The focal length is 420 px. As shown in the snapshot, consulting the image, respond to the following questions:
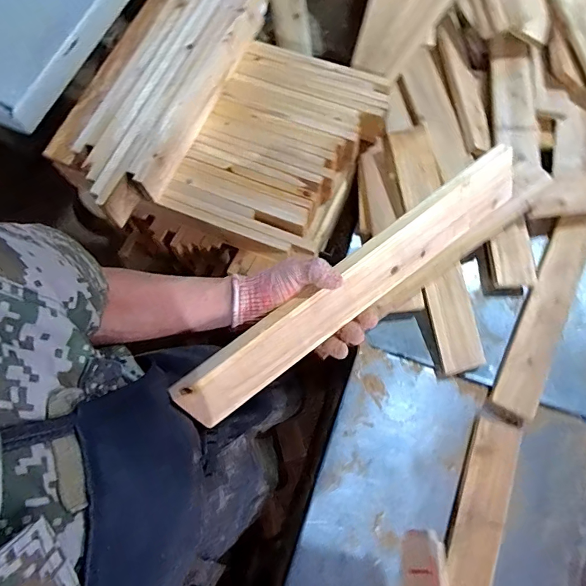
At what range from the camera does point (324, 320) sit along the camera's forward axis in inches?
19.79

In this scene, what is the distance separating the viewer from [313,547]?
724 mm

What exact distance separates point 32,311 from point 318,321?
31.5cm

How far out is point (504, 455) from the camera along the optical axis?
0.74 meters

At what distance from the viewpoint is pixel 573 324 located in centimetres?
83.0

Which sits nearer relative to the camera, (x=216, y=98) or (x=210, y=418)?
(x=210, y=418)

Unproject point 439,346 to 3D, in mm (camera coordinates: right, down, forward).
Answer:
(284, 105, 812)

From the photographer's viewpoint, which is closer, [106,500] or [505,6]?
[106,500]

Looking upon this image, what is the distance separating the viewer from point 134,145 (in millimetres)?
727

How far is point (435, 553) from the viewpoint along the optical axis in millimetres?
411

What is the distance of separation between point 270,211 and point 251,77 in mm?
319

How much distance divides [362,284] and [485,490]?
495 mm

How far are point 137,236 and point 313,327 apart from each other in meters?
0.60

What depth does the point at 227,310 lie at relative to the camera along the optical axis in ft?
1.58

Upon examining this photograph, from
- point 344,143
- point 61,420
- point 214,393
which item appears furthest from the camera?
point 344,143

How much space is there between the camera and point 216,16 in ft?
2.67

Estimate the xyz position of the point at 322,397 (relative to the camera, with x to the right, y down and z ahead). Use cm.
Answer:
(10.0, 34.9, 139.5)

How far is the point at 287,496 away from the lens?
1.29 metres

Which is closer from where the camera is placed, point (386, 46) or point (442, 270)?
point (442, 270)

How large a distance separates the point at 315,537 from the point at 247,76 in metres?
0.90

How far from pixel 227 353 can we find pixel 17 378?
0.24 metres

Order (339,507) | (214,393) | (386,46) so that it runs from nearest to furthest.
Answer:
1. (214,393)
2. (339,507)
3. (386,46)

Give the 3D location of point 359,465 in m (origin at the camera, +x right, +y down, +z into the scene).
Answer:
(0.120, 0.313, 0.757)
